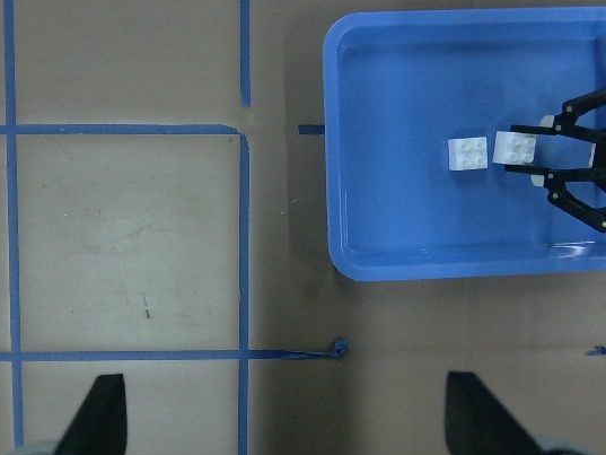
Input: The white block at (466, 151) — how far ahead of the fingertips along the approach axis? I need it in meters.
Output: 0.375 m
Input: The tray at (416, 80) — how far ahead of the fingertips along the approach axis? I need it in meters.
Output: 0.397 m
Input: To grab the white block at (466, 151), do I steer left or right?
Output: Right
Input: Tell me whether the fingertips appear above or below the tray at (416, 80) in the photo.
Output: Below
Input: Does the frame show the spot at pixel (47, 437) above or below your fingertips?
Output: Below
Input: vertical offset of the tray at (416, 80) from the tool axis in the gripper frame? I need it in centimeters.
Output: 13.0 cm up
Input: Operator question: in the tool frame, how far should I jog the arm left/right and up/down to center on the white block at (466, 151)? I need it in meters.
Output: 0.209 m to the right / 0.057 m up
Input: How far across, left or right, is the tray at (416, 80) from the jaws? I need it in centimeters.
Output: 16.3 cm to the right
